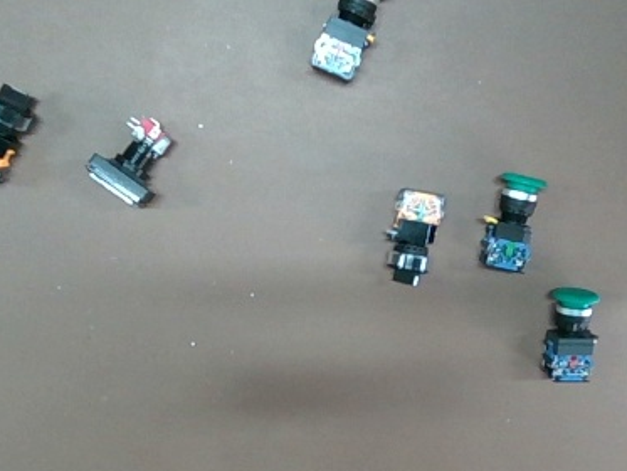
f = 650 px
1. How far is the point at [481, 78] away from the point at [69, 332]? Use m. Reply in plain English.
0.41 metres
2. distance from camera to the point at [69, 332]? Use m. Reply in plain English.
Around 0.56 metres.
3. Checking: how far is the point at [14, 227] from my camera right now? Use m. Reply in plain English.
Around 0.55 metres.
4. distance camera the point at [481, 78]
Use m. Reply in plain English.
The depth is 0.54 metres.
5. Any idea how far the point at [511, 248] is from the point at [14, 251]? Use m. Reply in plain English.
I get 0.41 metres.
